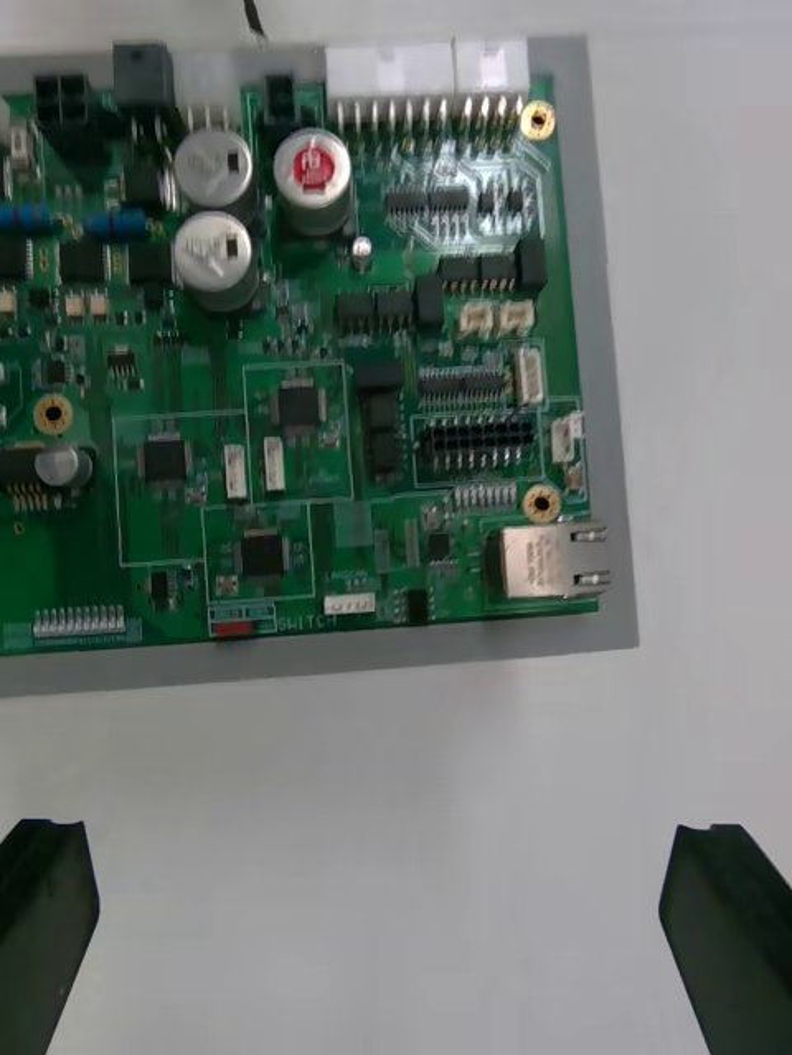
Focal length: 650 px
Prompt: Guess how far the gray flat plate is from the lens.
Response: About 17.0 centimeters

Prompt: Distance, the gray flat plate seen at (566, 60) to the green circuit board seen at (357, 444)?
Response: About 11.8 centimeters

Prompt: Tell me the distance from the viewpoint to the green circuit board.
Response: About 16.4 centimeters

